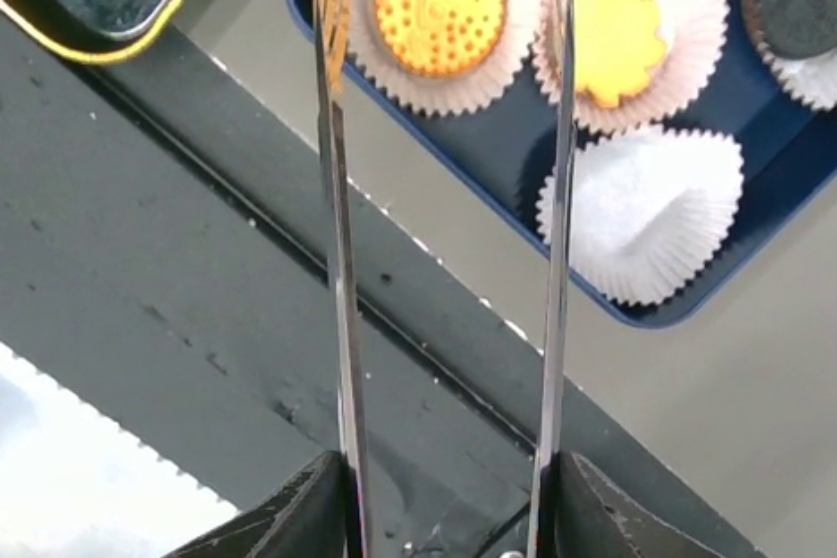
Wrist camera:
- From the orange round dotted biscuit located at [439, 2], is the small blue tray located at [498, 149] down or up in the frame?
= down
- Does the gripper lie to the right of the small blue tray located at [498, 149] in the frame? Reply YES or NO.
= NO
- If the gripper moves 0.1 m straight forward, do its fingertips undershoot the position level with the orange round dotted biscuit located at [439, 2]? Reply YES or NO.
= YES
